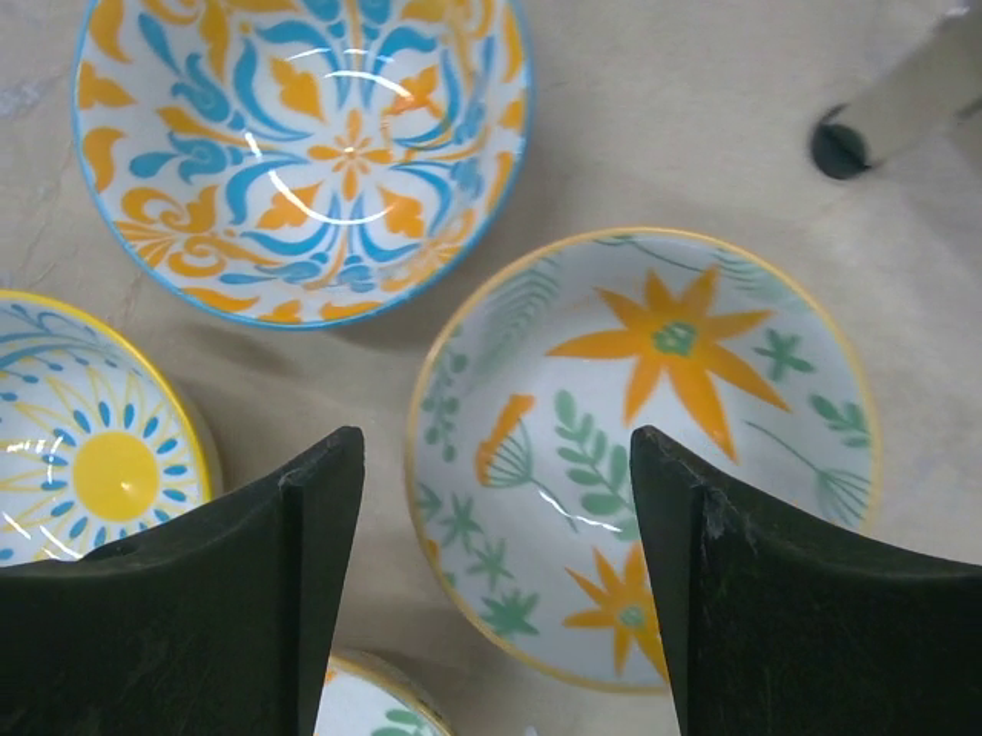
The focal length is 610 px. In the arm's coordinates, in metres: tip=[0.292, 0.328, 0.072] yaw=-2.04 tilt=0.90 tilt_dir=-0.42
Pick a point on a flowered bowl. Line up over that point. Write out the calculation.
Flowered bowl: pixel (616, 330)
Spot straight below the gripper: (506, 426)
Offset right in the picture ≈ 0.035 m
Offset up in the picture ≈ 0.030 m
Picture right, in the arm's axes = (cos(yaw), sin(yaw)) = (cos(-2.04), sin(-2.04)) = (-0.452, -0.892)
Picture up, in the arm's axes = (-sin(yaw), cos(yaw)) = (0.892, -0.452)
Move = offset right * picture right + offset up * picture up = 0.035 * (-0.452, -0.892) + 0.030 * (0.892, -0.452) = (0.011, -0.045) m
Target = tip + move = (0.292, 0.328) + (0.011, -0.045) = (0.303, 0.283) m
Length of the move = sqrt(0.011^2 + (-0.045)^2) = 0.046 m
Lined up before moving (within 0.02 m)? 0.046 >= 0.02, so no
